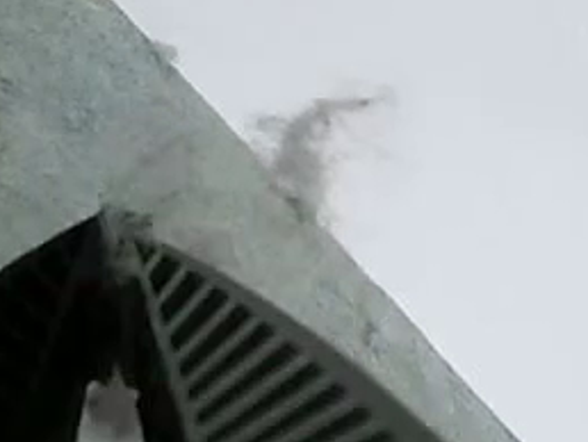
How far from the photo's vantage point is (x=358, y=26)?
1.462 feet

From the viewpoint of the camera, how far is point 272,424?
99 millimetres

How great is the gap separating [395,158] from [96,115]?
15.9 centimetres

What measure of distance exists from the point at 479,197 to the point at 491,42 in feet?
0.240

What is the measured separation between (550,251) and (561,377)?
6.7 centimetres

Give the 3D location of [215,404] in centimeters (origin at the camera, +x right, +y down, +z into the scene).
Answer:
(-0.8, 1.8, 10.3)

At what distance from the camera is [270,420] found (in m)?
0.100

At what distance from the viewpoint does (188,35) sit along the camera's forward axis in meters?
0.456

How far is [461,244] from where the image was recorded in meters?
0.489

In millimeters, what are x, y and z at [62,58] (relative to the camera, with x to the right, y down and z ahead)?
(-84, -59, 367)

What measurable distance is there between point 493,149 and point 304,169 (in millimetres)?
84

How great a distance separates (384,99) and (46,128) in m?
0.176

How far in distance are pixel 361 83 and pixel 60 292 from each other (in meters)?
0.350

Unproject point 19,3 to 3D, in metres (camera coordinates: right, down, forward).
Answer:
(-0.100, -0.079, 0.363)

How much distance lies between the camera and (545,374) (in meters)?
0.517

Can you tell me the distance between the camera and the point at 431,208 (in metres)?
0.482

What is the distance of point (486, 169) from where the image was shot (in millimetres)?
471

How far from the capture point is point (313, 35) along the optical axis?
1.477ft
